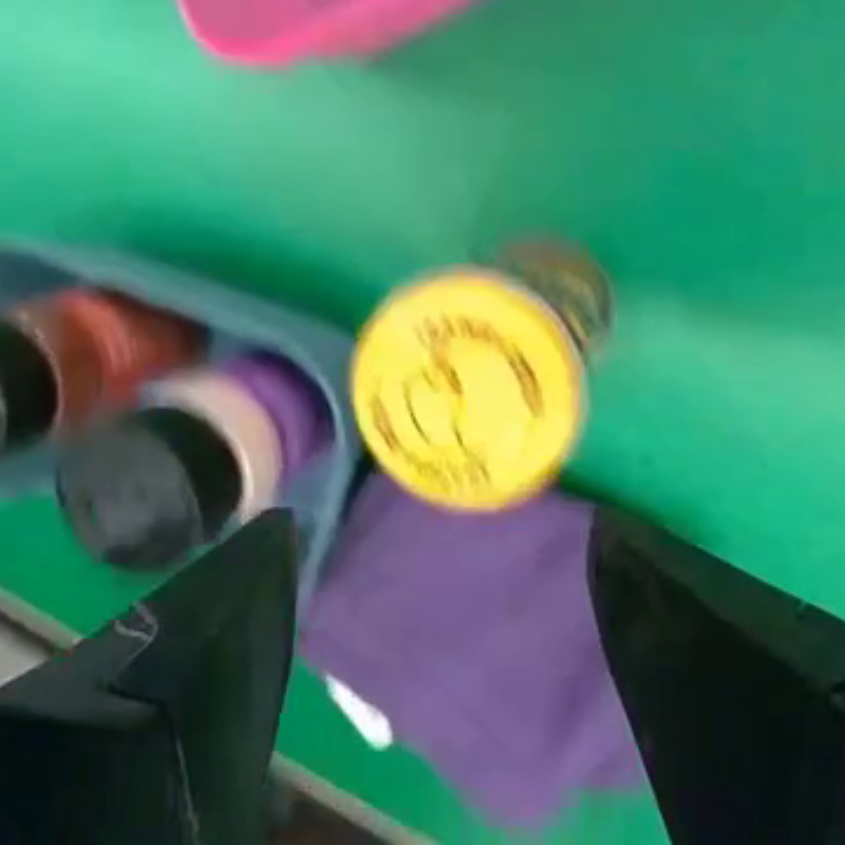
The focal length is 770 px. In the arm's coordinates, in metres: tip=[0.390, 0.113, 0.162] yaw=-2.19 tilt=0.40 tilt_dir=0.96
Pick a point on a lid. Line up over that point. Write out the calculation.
Lid: at (468, 388)
Where the gripper would land: (546, 418)
Error right in the picture ≈ -0.017 m
Error up in the picture ≈ 0.005 m
Picture right, in the arm's axes = (cos(yaw), sin(yaw)) = (cos(-2.19), sin(-2.19)) = (-0.580, -0.814)
Picture up, in the arm's axes = (-sin(yaw), cos(yaw)) = (0.814, -0.580)
Move = error right * picture right + error up * picture up = -0.017 * (-0.580, -0.814) + 0.005 * (0.814, -0.580) = (0.014, 0.011) m
Target = tip + move = (0.390, 0.113) + (0.014, 0.011) = (0.404, 0.124) m
Distance to move = sqrt(0.014^2 + 0.011^2) = 0.018 m
Lined up already (within 0.02 m)? 0.018 < 0.02, so yes
